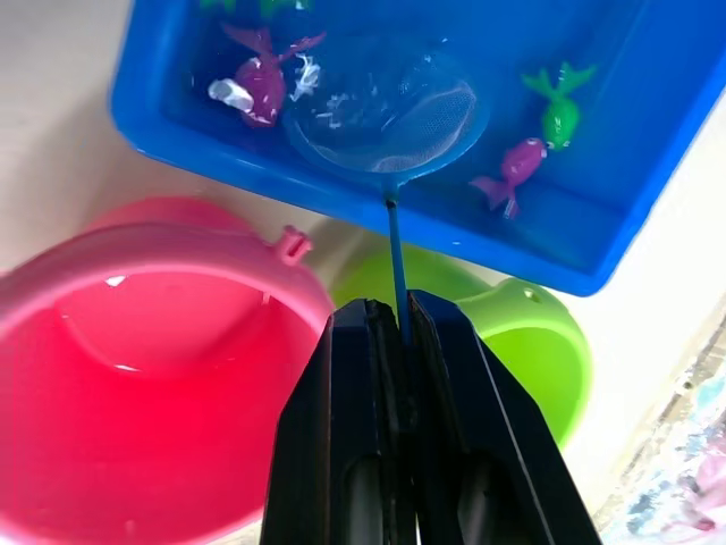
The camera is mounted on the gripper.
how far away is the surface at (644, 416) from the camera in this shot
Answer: About 360mm from the camera.
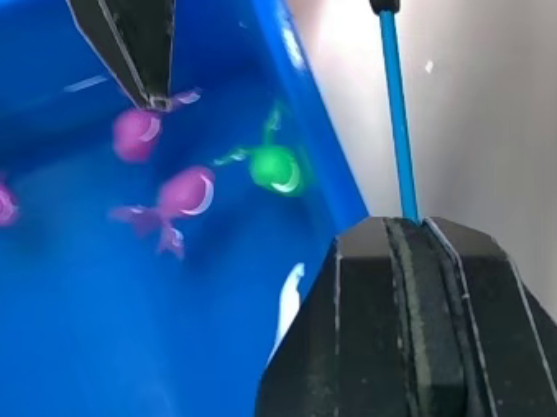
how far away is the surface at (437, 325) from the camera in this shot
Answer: About 63mm from the camera.
